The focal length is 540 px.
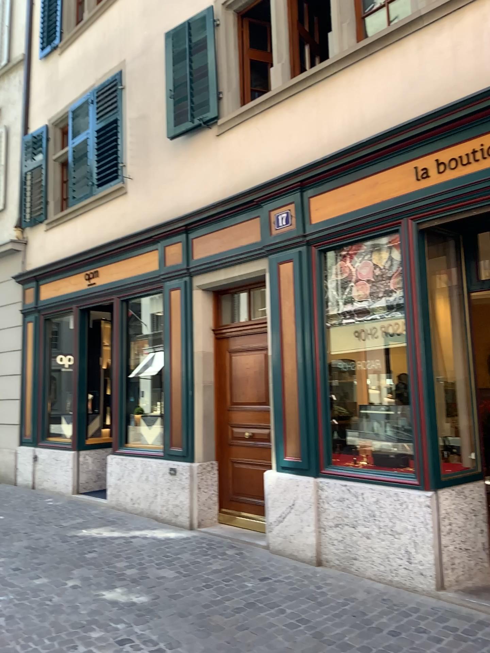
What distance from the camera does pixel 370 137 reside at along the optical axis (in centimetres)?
452

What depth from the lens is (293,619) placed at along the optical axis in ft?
11.9

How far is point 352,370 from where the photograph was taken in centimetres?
491

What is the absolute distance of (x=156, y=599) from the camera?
3963 millimetres

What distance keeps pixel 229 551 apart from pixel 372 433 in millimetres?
1693

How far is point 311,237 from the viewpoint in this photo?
4965 mm

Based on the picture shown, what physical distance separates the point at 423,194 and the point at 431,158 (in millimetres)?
272

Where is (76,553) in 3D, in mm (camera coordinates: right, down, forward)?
(-1528, 2065, 4914)

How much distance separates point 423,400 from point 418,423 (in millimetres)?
179

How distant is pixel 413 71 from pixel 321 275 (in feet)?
5.94

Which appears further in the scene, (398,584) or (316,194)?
(316,194)

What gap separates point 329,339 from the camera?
4973mm

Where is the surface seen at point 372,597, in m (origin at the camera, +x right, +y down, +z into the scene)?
(0.91, 1.97, 3.94)

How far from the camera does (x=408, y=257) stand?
169 inches

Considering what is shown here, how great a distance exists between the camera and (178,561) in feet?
15.5

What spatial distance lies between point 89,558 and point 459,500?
10.4 ft

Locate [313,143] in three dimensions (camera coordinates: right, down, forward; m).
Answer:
(0.62, -1.65, 4.95)

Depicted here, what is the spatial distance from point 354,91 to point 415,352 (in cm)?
230

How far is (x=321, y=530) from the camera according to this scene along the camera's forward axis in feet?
15.3
